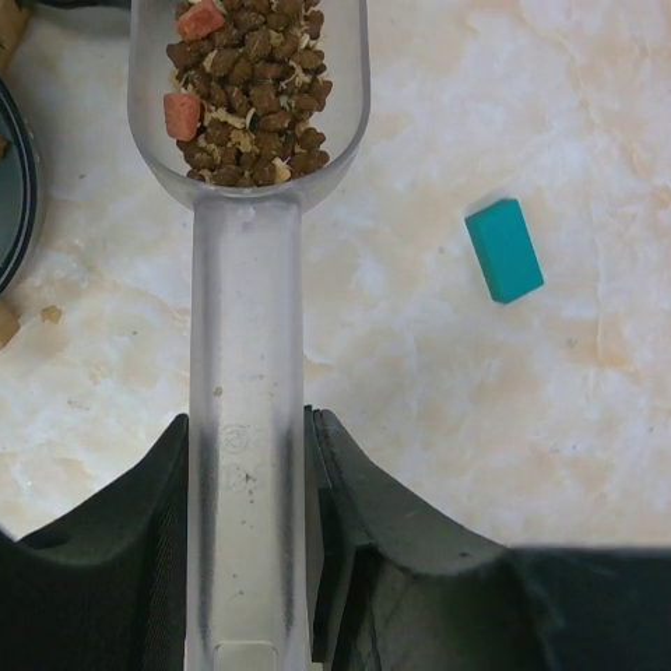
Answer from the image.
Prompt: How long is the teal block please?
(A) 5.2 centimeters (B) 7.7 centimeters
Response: (A) 5.2 centimeters

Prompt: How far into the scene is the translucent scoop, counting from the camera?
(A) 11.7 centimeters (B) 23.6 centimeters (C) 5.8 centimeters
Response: (A) 11.7 centimeters

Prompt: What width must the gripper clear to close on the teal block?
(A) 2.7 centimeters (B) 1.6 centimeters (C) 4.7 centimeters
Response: (A) 2.7 centimeters

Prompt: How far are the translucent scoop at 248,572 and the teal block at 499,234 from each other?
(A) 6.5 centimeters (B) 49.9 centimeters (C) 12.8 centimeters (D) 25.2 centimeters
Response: (D) 25.2 centimeters

